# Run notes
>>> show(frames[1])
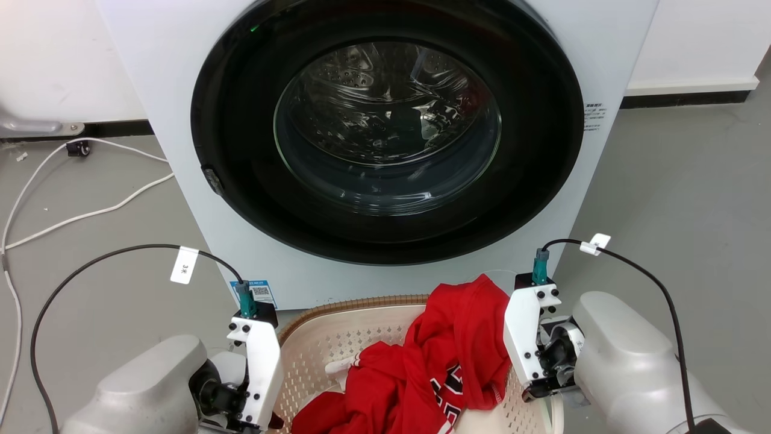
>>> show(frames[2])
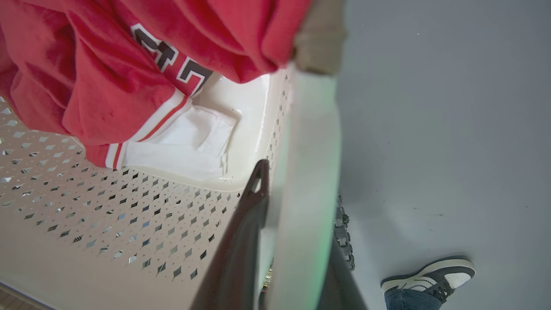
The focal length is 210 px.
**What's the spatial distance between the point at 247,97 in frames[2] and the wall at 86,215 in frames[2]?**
Roughly 209 millimetres.

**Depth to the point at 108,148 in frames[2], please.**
Roughly 244 millimetres.

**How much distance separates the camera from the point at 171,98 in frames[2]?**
Roughly 186 millimetres.

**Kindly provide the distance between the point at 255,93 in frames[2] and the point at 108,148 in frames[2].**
Roughly 186 millimetres.

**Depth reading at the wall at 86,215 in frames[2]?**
Roughly 218 millimetres.

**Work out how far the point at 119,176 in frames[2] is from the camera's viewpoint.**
Roughly 255 millimetres.

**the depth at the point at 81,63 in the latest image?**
Roughly 163 millimetres.

